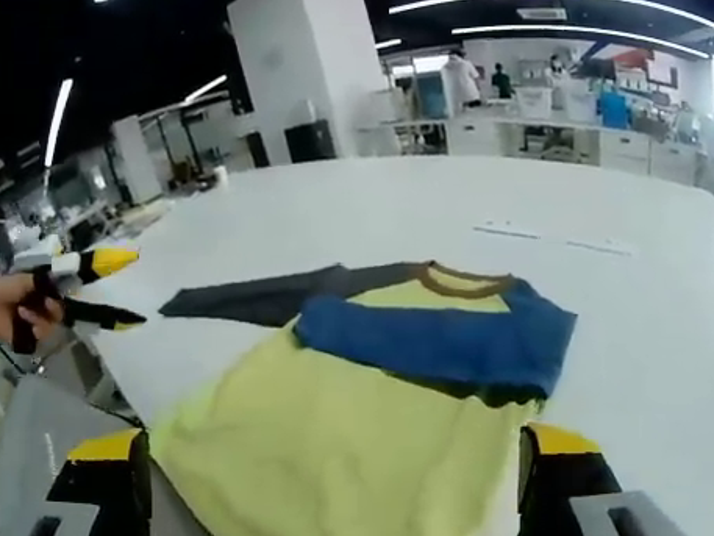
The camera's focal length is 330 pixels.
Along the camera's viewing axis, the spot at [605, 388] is 238 millimeters out.
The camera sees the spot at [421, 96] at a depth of 2345 millimeters.
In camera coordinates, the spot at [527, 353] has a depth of 296 millimeters.
